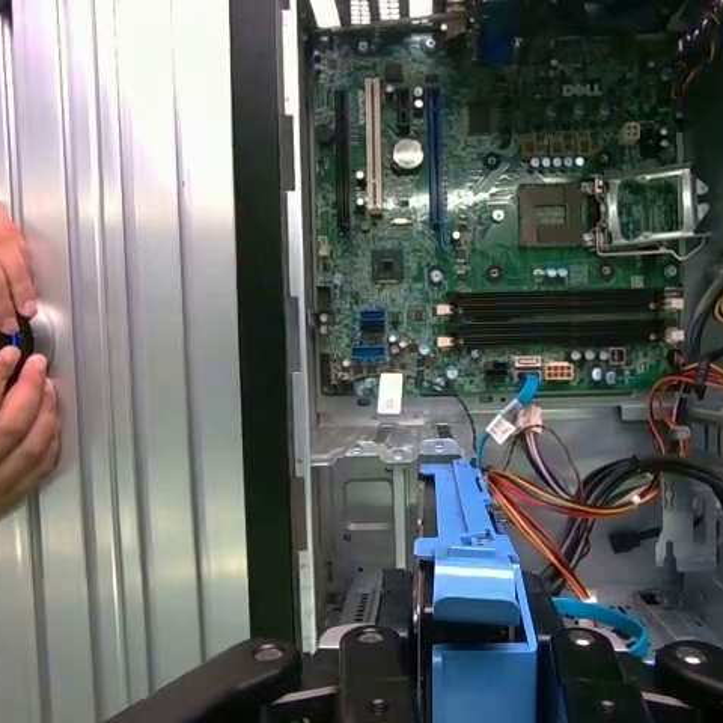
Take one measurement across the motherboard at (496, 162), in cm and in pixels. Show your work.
Real span ≈ 22.9 cm
Endpoints: (495, 38), (499, 390)
Span in pixels = sqrt((499 - 495)^2 + (390 - 38)^2) = 352 px
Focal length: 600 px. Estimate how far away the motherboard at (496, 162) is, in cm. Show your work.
Depth = focal length * real span / span in pixels = 600 * 22.9 / 352 = 39.0 cm
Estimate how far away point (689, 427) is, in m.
0.378
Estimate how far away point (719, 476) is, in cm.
32.6
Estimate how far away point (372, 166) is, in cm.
38.1
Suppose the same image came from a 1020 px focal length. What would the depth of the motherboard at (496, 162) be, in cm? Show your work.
Depth = focal length * real span / span in pixels = 1020 * 22.9 / 352 = 66.4 cm
